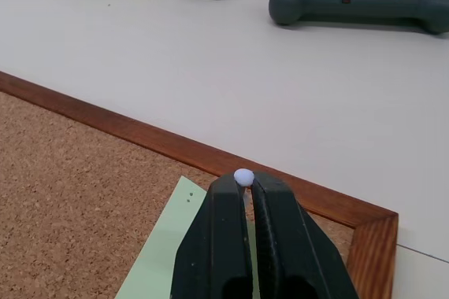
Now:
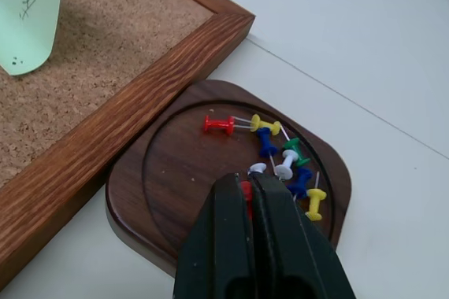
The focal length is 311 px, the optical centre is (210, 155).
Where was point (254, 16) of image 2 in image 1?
[396, 216]
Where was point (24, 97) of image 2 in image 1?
out of view
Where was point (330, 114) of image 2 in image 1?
out of view
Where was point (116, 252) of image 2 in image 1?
out of view
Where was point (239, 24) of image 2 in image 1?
[390, 239]
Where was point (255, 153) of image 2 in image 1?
out of view
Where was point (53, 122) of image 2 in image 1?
out of view
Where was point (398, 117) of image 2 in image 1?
out of view
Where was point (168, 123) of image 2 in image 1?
out of view
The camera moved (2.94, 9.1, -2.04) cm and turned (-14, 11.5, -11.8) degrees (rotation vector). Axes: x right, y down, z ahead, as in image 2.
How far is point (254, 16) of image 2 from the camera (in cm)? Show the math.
In image 1: (396, 216)
Lens distortion: small
Without the rotation = (396, 216) rotated by (14, -11.5, 11.8) degrees = (309, 164)
Parallax in y = 164 − 16 = 148 px
Pixels from centre = 164 − 155 = 9 px
Depth = (focal length × move down − pixels from centre × move ahead) ÷ parallax = (311 × 9.1 − 9 × (-2.04)) ÷ 148 = (2830.1 − (-18.36)) ÷ 148 = 2848.46 ÷ 148 = 19.2 cm
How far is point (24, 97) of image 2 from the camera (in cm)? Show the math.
In image 1: out of view, so can't triangulate
Estimated depth ≈ 11.5 cm
